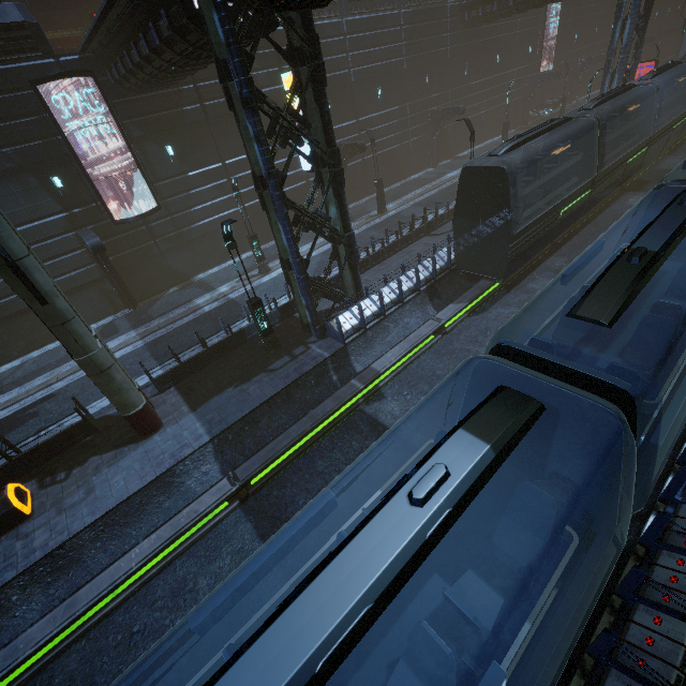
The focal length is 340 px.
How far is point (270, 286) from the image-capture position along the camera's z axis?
1989 centimetres

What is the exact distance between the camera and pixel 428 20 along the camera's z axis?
28578 mm

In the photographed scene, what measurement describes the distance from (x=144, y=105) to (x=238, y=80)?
43.6ft

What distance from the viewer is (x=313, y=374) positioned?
13.4 metres

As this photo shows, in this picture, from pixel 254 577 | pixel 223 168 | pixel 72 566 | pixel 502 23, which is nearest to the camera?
pixel 254 577

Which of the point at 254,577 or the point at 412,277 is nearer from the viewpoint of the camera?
the point at 254,577

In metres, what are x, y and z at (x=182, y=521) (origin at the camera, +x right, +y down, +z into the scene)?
(-4.51, 5.02, 9.65)

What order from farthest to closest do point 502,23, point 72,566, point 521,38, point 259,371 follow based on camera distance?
1. point 521,38
2. point 502,23
3. point 259,371
4. point 72,566

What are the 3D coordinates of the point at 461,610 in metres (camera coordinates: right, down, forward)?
(1.20, 2.70, 3.46)

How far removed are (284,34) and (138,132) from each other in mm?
11361

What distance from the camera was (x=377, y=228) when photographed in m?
23.9

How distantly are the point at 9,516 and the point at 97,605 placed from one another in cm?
392

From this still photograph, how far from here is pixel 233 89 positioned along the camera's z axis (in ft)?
32.7

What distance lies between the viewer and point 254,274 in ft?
71.6

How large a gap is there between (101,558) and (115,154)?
1946 cm

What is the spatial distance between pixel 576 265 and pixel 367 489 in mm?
7830

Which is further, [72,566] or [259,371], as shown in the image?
[259,371]

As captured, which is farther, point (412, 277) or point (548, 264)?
point (548, 264)

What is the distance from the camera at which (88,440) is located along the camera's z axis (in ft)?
41.2

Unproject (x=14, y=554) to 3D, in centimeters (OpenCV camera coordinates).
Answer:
(-906, 584, 946)

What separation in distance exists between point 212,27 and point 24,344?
19272 mm

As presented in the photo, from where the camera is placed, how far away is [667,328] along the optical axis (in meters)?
5.84

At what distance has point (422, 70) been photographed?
30.0 meters
